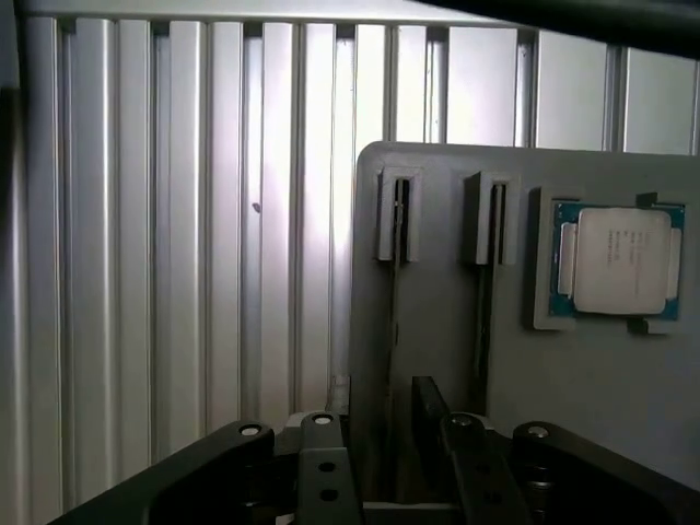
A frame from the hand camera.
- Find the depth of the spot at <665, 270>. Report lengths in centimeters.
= 17.1
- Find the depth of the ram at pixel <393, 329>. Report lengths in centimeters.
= 18.0
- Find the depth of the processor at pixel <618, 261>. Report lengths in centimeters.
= 16.9
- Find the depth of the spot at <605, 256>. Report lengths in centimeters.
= 16.9
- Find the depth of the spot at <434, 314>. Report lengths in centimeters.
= 18.3
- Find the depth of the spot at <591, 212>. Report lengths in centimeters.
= 16.9
